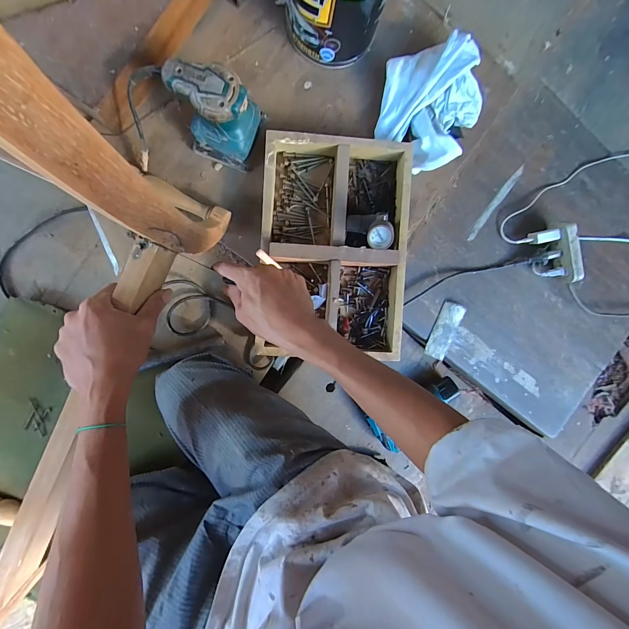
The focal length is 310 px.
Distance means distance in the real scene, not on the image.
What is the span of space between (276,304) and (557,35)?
0.833 meters

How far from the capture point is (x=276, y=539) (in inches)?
15.99

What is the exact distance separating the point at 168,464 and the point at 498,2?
107.7 centimetres

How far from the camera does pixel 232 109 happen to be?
1.452ft

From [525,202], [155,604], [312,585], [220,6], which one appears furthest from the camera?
[525,202]

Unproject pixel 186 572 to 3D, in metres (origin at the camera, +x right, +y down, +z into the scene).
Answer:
(-0.167, 0.337, 0.403)

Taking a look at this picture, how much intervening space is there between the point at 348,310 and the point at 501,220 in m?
0.371

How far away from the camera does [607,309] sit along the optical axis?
68.6 cm

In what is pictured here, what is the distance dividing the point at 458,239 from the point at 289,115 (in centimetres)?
40.3

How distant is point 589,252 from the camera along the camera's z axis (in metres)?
0.659

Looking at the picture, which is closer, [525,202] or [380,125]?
[380,125]

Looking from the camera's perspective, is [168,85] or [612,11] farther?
[612,11]

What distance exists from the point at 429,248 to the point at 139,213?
520 millimetres

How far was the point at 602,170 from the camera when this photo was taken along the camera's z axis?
0.659m

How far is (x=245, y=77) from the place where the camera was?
560 mm

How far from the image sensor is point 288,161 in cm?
55.2

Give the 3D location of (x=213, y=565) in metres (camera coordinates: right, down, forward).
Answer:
(-0.136, 0.337, 0.413)

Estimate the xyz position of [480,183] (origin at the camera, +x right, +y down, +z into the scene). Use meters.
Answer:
(0.339, -0.268, 0.628)

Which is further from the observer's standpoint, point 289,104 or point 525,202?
point 525,202

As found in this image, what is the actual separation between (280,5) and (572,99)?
2.034 feet

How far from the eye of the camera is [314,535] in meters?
0.382

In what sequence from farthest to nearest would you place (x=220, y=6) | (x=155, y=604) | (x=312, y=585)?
(x=220, y=6)
(x=155, y=604)
(x=312, y=585)

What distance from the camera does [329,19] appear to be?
0.474 meters
